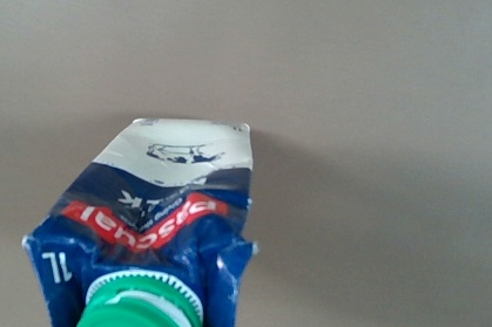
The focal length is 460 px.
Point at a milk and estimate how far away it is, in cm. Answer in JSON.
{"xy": [149, 249], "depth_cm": 12.7}
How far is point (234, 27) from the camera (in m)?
0.32
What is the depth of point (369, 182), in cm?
32.8
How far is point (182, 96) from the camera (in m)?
0.33
